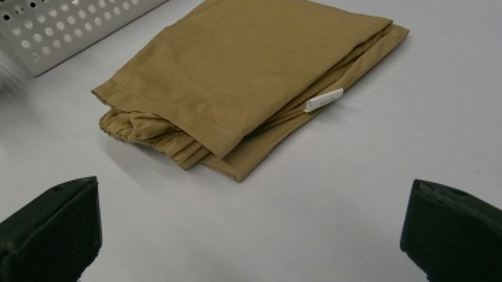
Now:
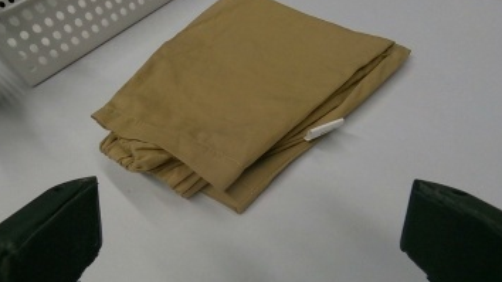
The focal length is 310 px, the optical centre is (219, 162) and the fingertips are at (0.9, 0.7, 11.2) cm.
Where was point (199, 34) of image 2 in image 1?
[199, 21]
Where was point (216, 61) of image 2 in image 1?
[216, 44]
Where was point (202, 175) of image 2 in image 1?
[200, 140]
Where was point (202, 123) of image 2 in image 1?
[201, 98]
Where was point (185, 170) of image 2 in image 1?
[184, 140]
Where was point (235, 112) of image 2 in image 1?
[234, 87]
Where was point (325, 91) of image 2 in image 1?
[324, 65]
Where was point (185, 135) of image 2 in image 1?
[184, 106]
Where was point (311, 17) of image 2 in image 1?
[309, 2]
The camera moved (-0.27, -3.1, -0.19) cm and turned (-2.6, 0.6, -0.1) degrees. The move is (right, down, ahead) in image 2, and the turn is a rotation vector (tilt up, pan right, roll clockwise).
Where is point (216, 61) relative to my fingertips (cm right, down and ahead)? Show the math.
In image 1: (216, 44)
Lens distortion: small
Corrected for the turn = (216, 44) rotated by (2.6, -0.6, 0.1) degrees = (213, 28)
Parallax in y = 28 − 61 = -33 px
Pixels from centre = 28 − 162 = -134 px
Depth = (focal length × move down − pixels from centre × move ahead) / parallax = (310 × (-3.1) − (-134) × (-0.19)) / (-33) = (-961 − 25.46) / (-33) = -986.46 / (-33) = 29.9 cm
Right of the camera = (x − centre x) × depth / focal length = (216 − 219) × 29.9 / 310 = -0.3 cm
Down from the camera = (y − centre y) × depth / focal length = (61 − 162) × 29.9 / 310 = -9.7 cm
Offset = (right, down, depth) − fingertips = (-0.3, -9.7, 29.9) − (0.9, 0.7, 11.2) = (-1.2, -10.4, 18.7) cm
Would closing now pinch that exact spot? no
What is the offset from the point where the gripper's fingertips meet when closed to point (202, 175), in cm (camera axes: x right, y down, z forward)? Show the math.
In image 1: (200, 140)
Lens distortion: small
Corrected for the turn = (200, 140) rotated by (2.6, -0.6, 0.1) degrees = (197, 126)
Parallax in y = 126 − 175 = -49 px
Pixels from centre = 126 − 162 = -36 px
Depth = (focal length × move down − pixels from centre × move ahead) / parallax = (310 × (-3.1) − (-36) × (-0.19)) / (-49) = (-961 − 6.84) / (-49) = -967.84 / (-49) = 19.8 cm
Right of the camera = (x − centre x) × depth / focal length = (202 − 219) × 19.8 / 310 = -1.1 cm
Down from the camera = (y − centre y) × depth / focal length = (175 − 162) × 19.8 / 310 = 0.8 cm
Offset = (right, down, depth) − fingertips = (-1.1, 0.8, 19.8) − (0.9, 0.7, 11.2) = (-2.0, 0.1, 8.6) cm
Would closing now pinch that exact spot? no
